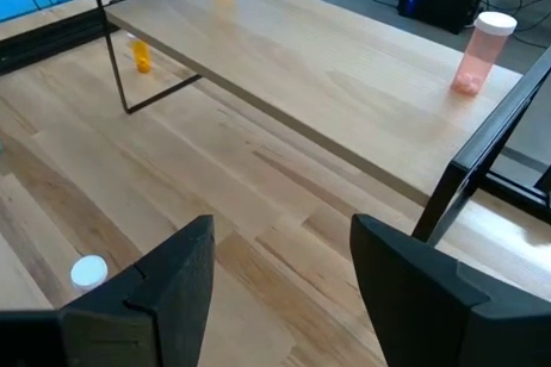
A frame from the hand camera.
Say whether the arm needs to shift left or right to align with the pink bottle at column 495, row 24.
1: right 2: left
1: right
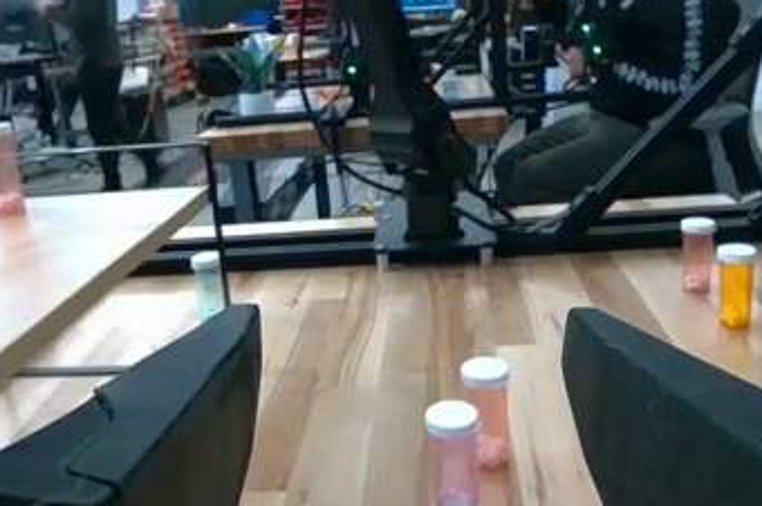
Say whether the arm needs to shift left or right to align with the pink medicine bottle at column 453, row 422.
1: right 2: left
1: right
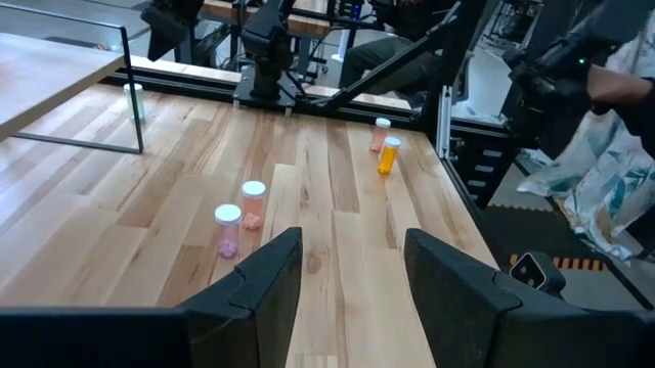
Say whether the arm needs to shift left or right to align with the pink medicine bottle at column 228, row 213.
1: left 2: right
1: left
